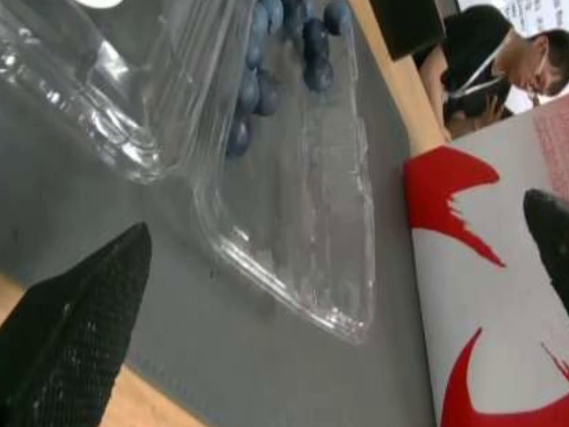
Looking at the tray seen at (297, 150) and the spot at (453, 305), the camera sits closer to the tray seen at (297, 150).
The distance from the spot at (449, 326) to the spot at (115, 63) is 342 millimeters.
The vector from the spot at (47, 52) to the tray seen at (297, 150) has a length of 159 millimeters.
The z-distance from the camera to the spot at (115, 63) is 159 millimeters.
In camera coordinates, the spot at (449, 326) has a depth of 403 millimeters.
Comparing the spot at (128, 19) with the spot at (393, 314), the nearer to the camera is the spot at (128, 19).
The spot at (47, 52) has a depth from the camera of 139 millimeters.
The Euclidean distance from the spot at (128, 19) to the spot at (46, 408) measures 124 millimeters.
